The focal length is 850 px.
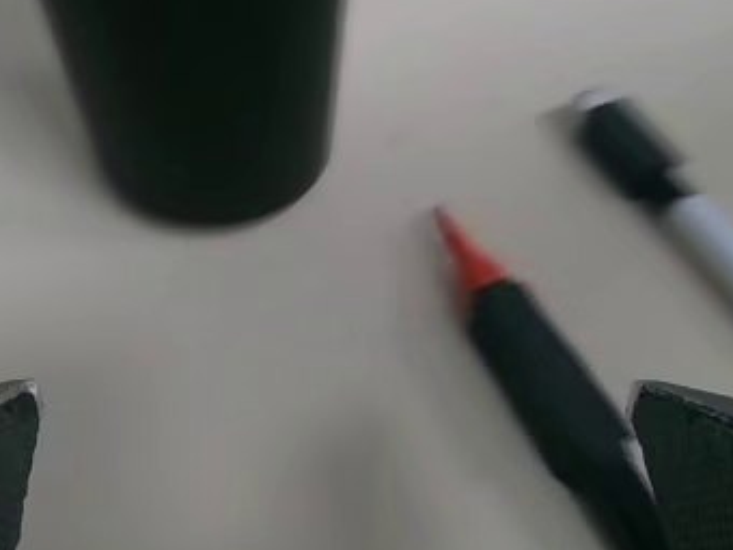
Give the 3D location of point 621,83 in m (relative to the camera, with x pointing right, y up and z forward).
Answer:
(0.069, 0.052, 0.247)

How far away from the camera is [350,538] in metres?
0.154

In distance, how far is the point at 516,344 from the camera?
17.8cm

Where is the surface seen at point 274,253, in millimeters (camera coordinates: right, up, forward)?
(-22, 5, 201)

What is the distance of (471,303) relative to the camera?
0.188m

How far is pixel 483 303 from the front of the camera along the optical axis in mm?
185

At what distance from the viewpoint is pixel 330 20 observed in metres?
0.182

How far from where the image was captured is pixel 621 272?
0.205m

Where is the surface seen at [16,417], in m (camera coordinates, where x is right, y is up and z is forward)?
(-0.038, -0.016, 0.089)

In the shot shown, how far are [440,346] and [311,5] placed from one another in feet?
0.247

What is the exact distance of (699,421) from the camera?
9.1 cm

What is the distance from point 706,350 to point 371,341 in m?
0.072

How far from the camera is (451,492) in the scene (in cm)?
16.5

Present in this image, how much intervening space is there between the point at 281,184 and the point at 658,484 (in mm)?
123

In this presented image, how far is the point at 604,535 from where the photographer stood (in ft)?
0.533
